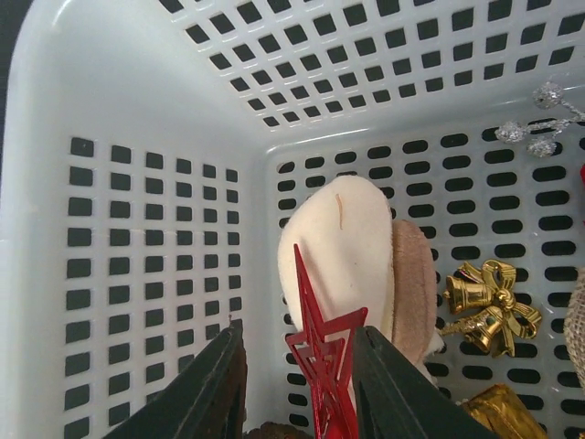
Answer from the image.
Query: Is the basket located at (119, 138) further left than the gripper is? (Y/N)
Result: Y
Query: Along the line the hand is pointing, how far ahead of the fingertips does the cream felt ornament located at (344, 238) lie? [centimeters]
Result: 3.6 centimeters
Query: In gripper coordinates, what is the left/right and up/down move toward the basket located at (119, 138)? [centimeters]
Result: left: 6.7 centimeters and up: 4.1 centimeters
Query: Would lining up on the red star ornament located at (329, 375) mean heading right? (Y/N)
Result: Y
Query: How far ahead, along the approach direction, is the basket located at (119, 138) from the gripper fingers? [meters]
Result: 0.060 meters
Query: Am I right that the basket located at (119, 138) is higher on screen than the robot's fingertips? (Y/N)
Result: Y
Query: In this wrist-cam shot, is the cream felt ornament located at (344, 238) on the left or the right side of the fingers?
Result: right
